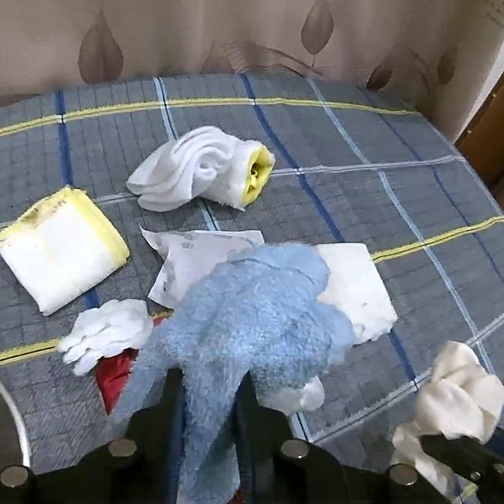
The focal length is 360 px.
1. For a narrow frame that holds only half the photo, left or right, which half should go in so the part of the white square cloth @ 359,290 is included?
Right.
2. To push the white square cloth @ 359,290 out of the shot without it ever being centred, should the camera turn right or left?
Left.
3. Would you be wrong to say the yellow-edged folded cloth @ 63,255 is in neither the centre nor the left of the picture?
Yes.
